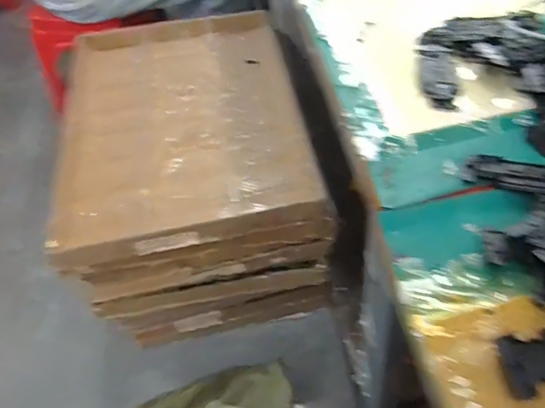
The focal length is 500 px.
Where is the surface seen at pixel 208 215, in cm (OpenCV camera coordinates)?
(-10.0, 1.7, 84.3)

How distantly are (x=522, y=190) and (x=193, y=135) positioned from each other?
0.705m

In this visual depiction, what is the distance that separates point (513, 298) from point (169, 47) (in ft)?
3.405

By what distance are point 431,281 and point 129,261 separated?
0.609 m

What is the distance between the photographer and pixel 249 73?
1.135 metres

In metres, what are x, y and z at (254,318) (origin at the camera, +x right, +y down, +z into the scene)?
(-0.037, 0.283, 1.280)

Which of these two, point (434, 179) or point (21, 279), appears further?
point (21, 279)

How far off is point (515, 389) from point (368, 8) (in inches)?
21.74

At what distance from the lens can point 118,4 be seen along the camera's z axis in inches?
53.35

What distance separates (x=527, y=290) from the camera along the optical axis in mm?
378

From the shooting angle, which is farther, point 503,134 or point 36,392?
point 36,392

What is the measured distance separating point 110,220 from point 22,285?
0.602 meters

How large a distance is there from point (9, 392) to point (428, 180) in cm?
112.4

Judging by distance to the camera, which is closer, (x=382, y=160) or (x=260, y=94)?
(x=382, y=160)

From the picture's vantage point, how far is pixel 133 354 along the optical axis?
1.213 metres

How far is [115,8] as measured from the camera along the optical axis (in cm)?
136.2

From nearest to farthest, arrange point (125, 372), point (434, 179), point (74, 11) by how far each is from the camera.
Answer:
point (434, 179), point (125, 372), point (74, 11)

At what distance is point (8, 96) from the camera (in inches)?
81.36

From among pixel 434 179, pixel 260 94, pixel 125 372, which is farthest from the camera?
pixel 125 372

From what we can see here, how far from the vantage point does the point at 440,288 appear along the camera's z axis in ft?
1.314

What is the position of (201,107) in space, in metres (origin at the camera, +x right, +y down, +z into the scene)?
(-0.145, -0.208, 1.069)

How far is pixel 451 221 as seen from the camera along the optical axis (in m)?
0.447

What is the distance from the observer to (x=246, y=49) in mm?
1169
